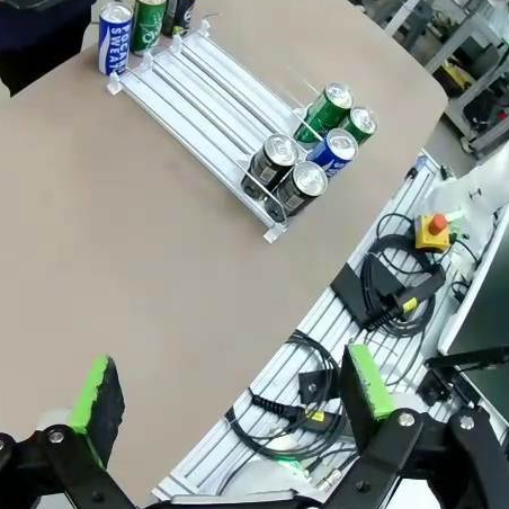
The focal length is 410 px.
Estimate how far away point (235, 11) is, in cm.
77.7
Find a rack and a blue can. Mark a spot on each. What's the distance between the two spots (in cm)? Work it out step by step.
Rack: at (220, 113), depth ≈ 67.6 cm
Blue can: at (332, 153), depth ≈ 54.1 cm
Difference across the image ≈ 18.1 cm
Depth difference = 67.6 - 54.1 = 13.5 cm
Straight-line distance = sqrt(difference across the image^2 + depth difference^2) = sqrt(18.1^2 + 13.5^2) = 22.6 cm
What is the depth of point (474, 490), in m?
0.065
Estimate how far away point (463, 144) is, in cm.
207.7
